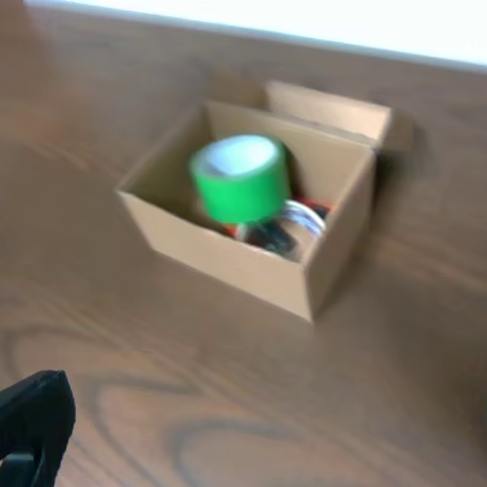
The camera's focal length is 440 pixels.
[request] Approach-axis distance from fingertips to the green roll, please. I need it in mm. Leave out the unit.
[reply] 330
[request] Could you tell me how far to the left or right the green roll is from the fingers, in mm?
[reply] left: 40
